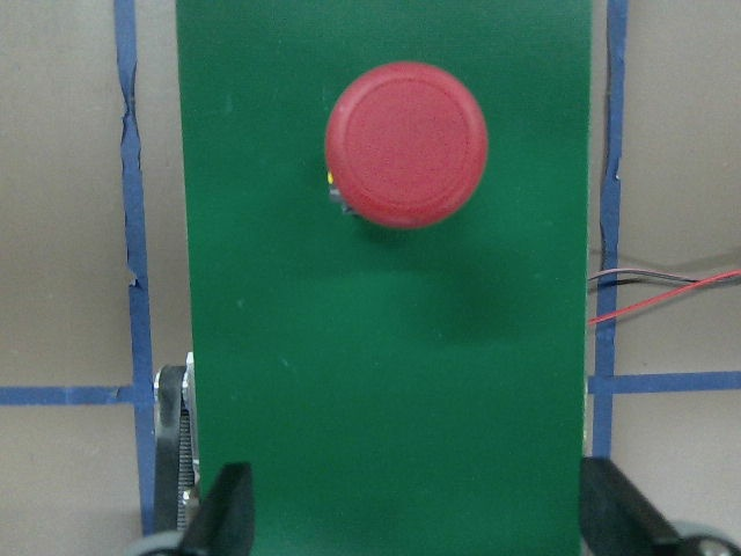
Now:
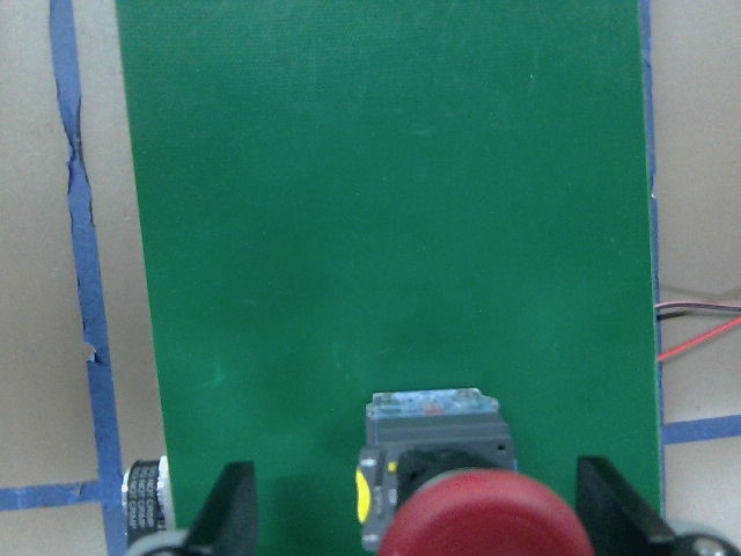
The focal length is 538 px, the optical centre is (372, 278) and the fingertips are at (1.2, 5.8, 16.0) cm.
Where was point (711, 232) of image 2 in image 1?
[667, 211]
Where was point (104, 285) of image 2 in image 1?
[147, 223]
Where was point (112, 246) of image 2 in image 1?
[155, 189]
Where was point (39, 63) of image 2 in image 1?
[104, 32]
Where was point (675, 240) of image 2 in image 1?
[634, 216]
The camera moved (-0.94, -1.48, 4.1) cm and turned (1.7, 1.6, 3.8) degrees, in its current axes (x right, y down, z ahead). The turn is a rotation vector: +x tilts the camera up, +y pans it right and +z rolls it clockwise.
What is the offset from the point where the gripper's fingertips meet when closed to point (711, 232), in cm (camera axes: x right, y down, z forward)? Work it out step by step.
Match in image 1: (667, 211)
Lens distortion: small
Without the rotation = (667, 211) rotated by (-1.7, -1.6, -3.8) degrees = (642, 209)
Parallax in x = 642 - 711 = -69 px
Pixels from centre = 642 - 372 = 270 px
Depth = (focal length * move right - pixels from centre * move ahead) / parallax = (538 * (-0.94) - 270 * 4.1) / (-69) = (-505.72 - 1107) / (-69) = -1612.72 / (-69) = 23.4 cm
Right of the camera = (x - centre x) * depth / focal length = (711 - 372) * 23.4 / 538 = 14.7 cm
Down from the camera = (y - centre y) * depth / focal length = (232 - 278) * 23.4 / 538 = -2.0 cm
From the fingertips = (right, down, depth) - fingertips = (14.7, -2.0, 23.4) - (1.2, 5.8, 16.0) = (13.5, -7.8, 7.4) cm
Between the fingers? no
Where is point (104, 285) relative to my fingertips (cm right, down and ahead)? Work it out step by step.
Match in image 1: (147, 223)
Lens distortion: small
Without the rotation = (147, 223) rotated by (-1.7, -1.6, -3.8) degrees = (127, 254)
Parallax in y = 254 - 285 = -31 px
Pixels from centre = 254 - 278 = -24 px
Depth = (focal length * move down - pixels from centre * move ahead) / parallax = (538 * (-1.48) - (-24) * 4.1) / (-31) = (-796.24 - (-98.4)) / (-31) = -697.84 / (-31) = 22.5 cm
Right of the camera = (x - centre x) * depth / focal length = (104 - 372) * 22.5 / 538 = -11.2 cm
Down from the camera = (y - centre y) * depth / focal length = (285 - 278) * 22.5 / 538 = 0.3 cm
From the fingertips = (right, down, depth) - fingertips = (-11.2, 0.3, 22.5) - (1.2, 5.8, 16.0) = (-12.4, -5.5, 6.5) cm
Between the fingers? no
